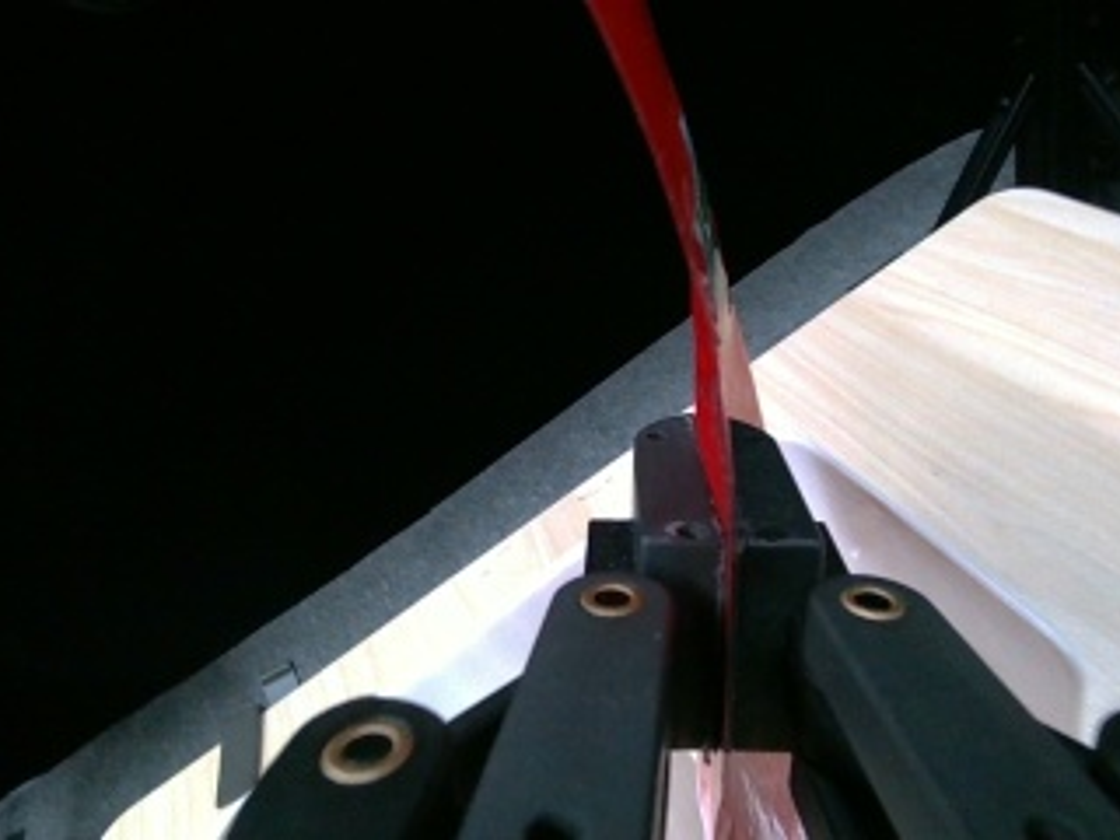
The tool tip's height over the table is 20 cm.
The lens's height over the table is 28 cm.
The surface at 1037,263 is 0 cm above the table.
